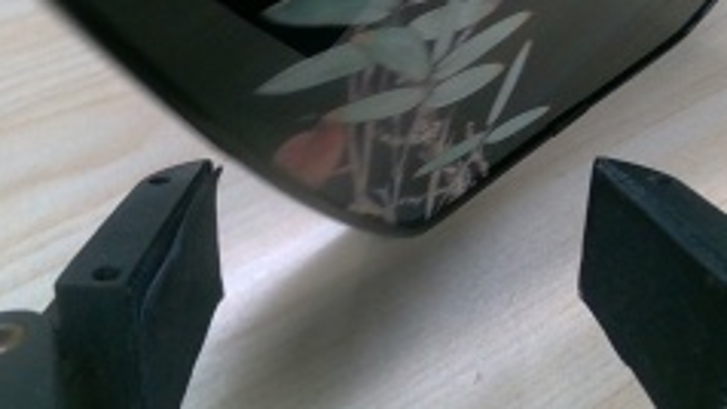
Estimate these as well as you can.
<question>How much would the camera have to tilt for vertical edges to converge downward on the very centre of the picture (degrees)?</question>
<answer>28</answer>
